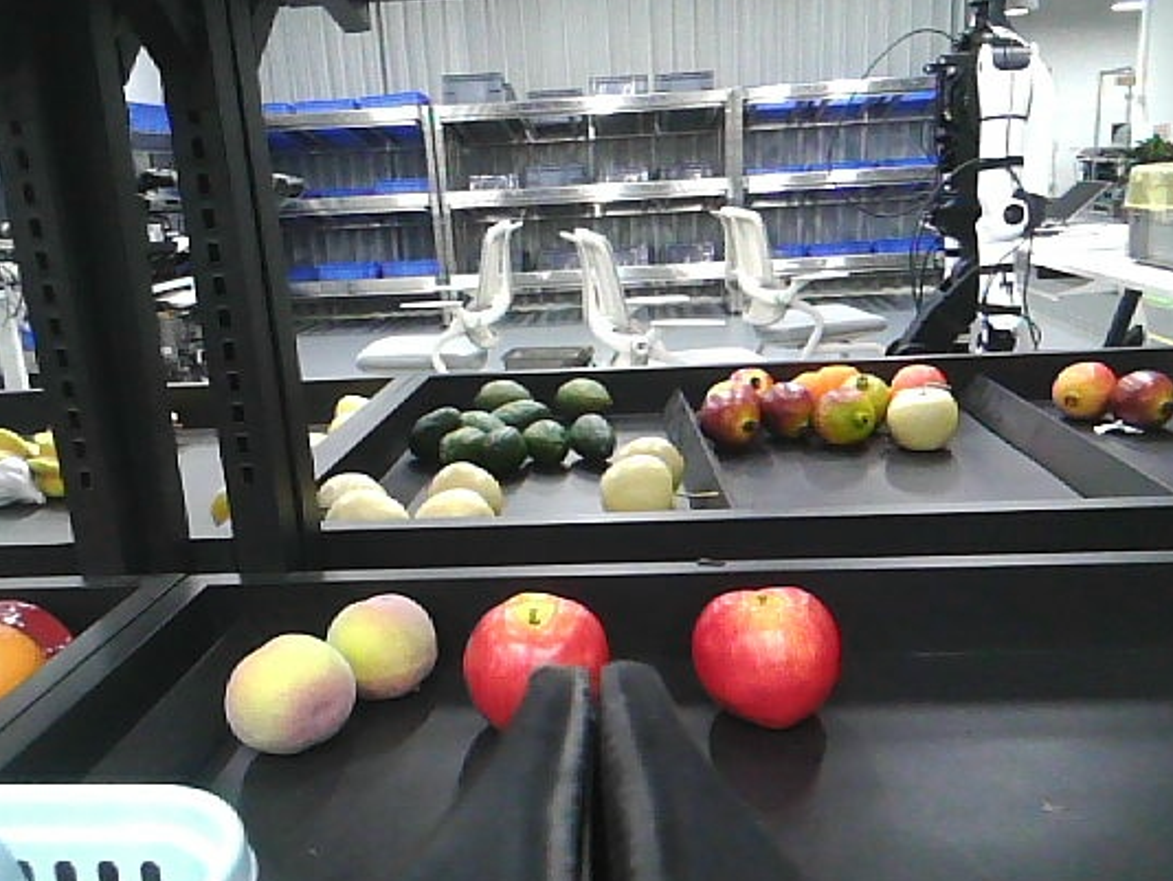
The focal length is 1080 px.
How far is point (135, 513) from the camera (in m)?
0.906
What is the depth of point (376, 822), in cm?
64.9
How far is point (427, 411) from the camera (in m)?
1.605
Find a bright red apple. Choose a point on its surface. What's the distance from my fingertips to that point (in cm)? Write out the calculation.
Where the fingertips would meet: at (589, 745), depth ≈ 12.0 cm
Bright red apple: at (1145, 396), depth ≈ 135.3 cm
Forward = object depth - fingertip depth = 135.3 - 12.0 = 123.3 cm
Right of the fingertips ≈ 69.0 cm
Down from the fingertips ≈ -12.7 cm
Straight-line distance = √(forward² + right² + down²) = √(123.3² + 69.0² + (-12.7)²) = 141.9 cm
